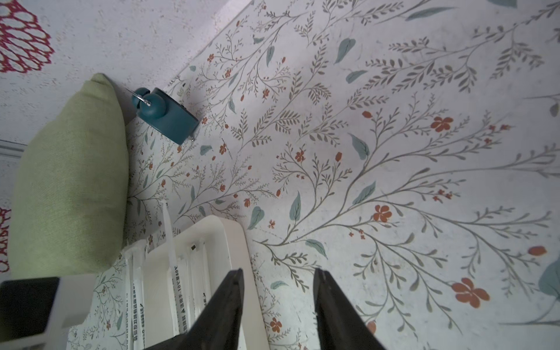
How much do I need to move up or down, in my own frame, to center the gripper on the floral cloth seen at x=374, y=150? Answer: 1.7 cm up
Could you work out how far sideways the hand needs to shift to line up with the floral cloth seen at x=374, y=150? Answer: 9.7 cm to the right
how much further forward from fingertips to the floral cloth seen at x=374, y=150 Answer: around 12.7 cm
